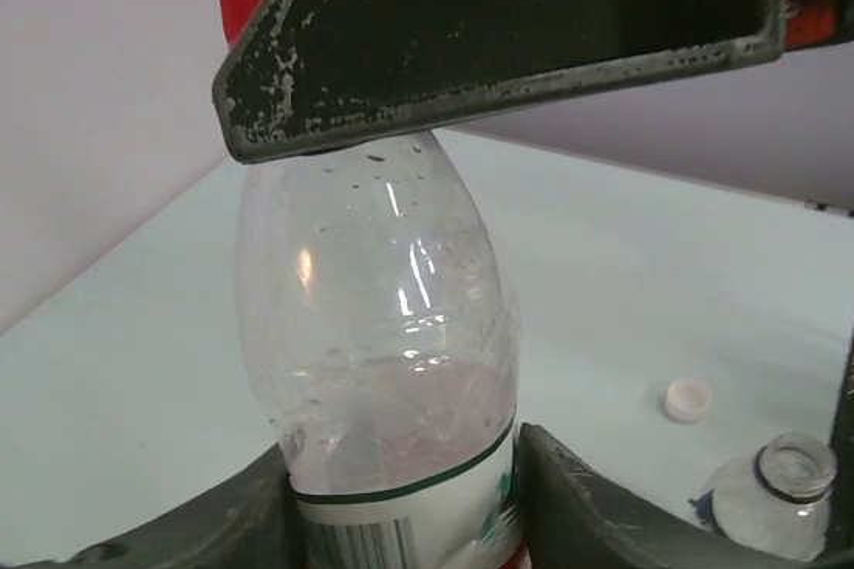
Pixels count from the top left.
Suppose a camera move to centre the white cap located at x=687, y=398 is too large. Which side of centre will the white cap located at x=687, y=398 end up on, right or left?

left

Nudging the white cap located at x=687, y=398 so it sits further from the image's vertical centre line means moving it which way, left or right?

right

